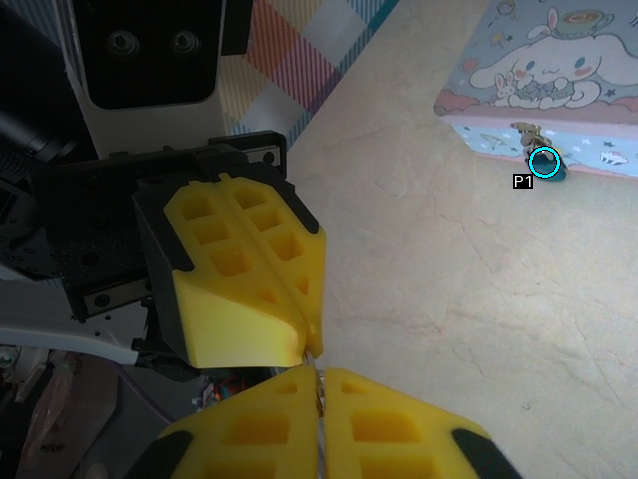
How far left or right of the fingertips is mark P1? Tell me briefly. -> 0.178 m right.
